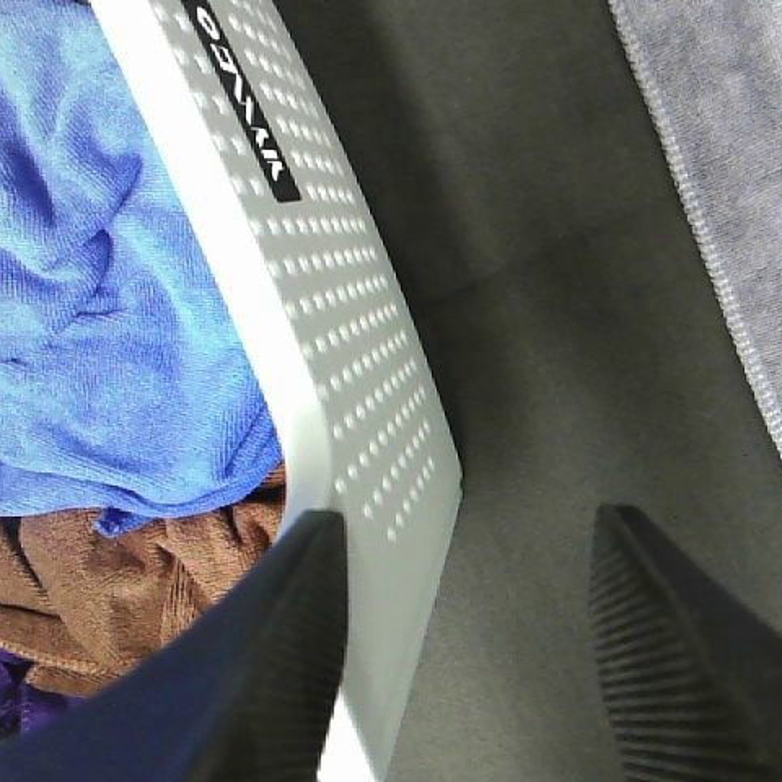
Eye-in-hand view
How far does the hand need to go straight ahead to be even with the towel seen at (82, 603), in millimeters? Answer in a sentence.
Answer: The fingertips would come level with the towel seen at (82, 603) after a forward move of 126 millimeters.
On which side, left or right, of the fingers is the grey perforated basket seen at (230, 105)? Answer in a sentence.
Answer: Relative to my fingers, the grey perforated basket seen at (230, 105) is on my left.
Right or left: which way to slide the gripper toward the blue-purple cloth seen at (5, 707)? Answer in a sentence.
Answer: Horizontally, the blue-purple cloth seen at (5, 707) is offset from the gripper to the left.
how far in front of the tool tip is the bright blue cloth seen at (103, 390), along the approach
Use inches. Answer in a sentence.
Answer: The forward offset of the bright blue cloth seen at (103, 390) from the gripper's fingertips along the gripper's axis is 6 inches.
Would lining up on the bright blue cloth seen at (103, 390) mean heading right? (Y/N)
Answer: N
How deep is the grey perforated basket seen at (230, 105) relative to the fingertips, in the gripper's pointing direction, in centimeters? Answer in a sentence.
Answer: Ignoring sideways offset, the grey perforated basket seen at (230, 105) is ahead of the fingertips along the gripper's pointing direction by 9 centimeters.
